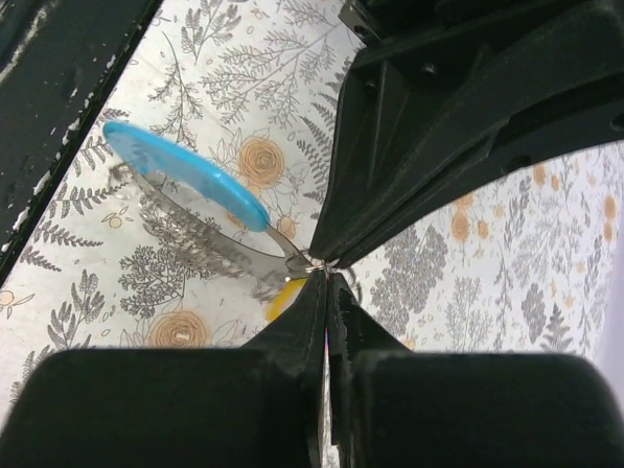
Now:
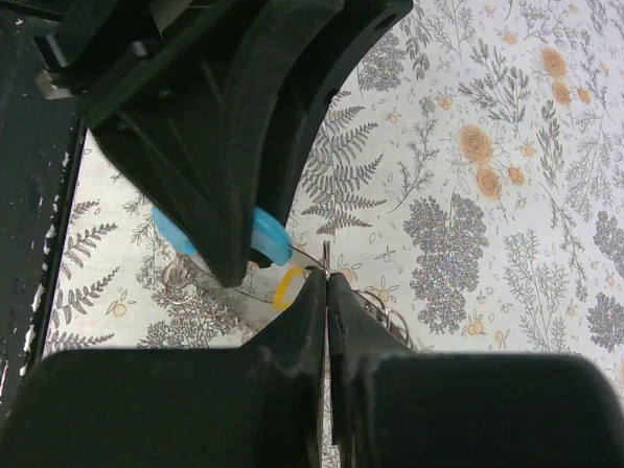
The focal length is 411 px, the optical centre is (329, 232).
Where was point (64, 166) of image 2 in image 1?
[107, 68]
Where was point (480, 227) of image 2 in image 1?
[441, 261]
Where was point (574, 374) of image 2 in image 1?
on the gripper
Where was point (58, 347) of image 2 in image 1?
[46, 238]
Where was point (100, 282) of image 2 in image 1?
[106, 190]
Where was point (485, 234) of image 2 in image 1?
[443, 269]
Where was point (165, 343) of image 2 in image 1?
[147, 267]
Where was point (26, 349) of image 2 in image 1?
[15, 228]
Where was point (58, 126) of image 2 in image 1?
[114, 27]
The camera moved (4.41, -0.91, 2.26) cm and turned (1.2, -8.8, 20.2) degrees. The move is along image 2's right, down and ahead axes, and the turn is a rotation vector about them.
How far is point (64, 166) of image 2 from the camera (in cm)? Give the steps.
Same point in image 1: (107, 68)
Lens distortion: small
With the camera's turn undone = (107, 68) rotated by (-1.2, 8.8, -20.2) degrees = (146, 159)
Parallax in x = 146 - 64 = 82 px
Pixels from centre = 146 - 329 = -183 px
Depth = (focal length · move right - pixels from centre · move ahead) / parallax = (411 · 4.41 - (-183) · 2.26) / 82 = (1812.51 - (-413.58)) / 82 = 2226.09 / 82 = 27.1 cm
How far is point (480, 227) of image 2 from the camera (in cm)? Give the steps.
Same point in image 1: (441, 261)
Lens distortion: small
With the camera's turn undone = (441, 261) rotated by (-1.2, 8.8, -20.2) degrees = (516, 217)
Parallax in x = 516 - 480 = 36 px
Pixels from centre = 516 - 329 = 187 px
Depth = (focal length · move right - pixels from centre · move ahead) / parallax = (411 · 4.41 - 187 · 2.26) / 36 = (1812.51 - 422.62) / 36 = 1389.89 / 36 = 38.6 cm
